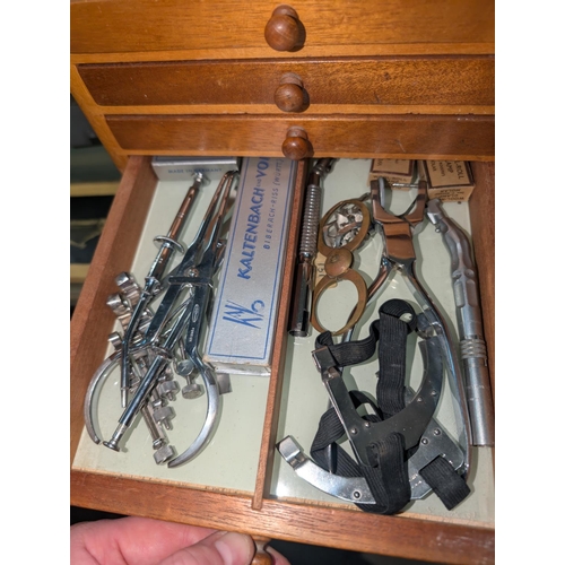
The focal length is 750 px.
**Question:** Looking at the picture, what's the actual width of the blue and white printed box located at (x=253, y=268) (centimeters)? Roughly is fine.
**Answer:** 3 cm

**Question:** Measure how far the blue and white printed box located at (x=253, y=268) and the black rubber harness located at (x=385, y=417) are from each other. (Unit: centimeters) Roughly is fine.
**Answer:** 11 cm

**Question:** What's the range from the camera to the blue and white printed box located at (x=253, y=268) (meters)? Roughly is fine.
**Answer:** 0.44 m

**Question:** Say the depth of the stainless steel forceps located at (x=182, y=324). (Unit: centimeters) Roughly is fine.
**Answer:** 43 cm

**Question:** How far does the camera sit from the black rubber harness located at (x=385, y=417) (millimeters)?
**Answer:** 405 mm

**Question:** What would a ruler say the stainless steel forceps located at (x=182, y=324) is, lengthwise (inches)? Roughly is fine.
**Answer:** 7 in

